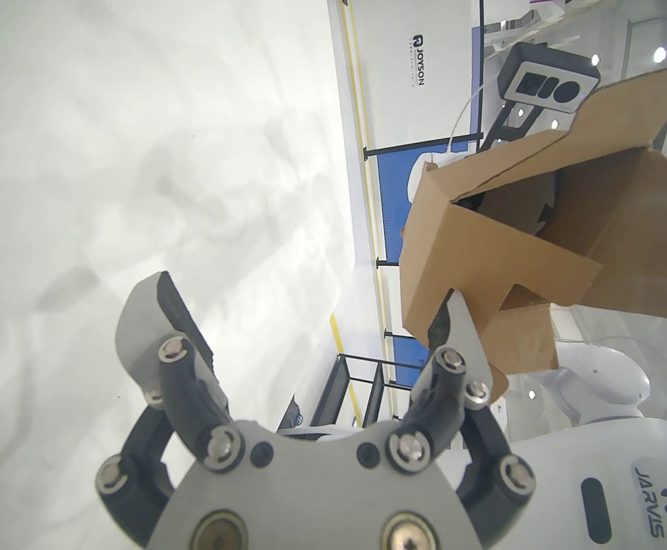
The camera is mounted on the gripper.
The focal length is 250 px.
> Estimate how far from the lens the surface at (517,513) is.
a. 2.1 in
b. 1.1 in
a
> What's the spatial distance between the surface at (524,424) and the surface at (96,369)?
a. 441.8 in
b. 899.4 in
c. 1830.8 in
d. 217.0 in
d
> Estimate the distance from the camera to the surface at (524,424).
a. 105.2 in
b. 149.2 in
b
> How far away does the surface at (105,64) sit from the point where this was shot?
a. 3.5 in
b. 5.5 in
b
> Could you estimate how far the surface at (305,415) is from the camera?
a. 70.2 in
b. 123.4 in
a
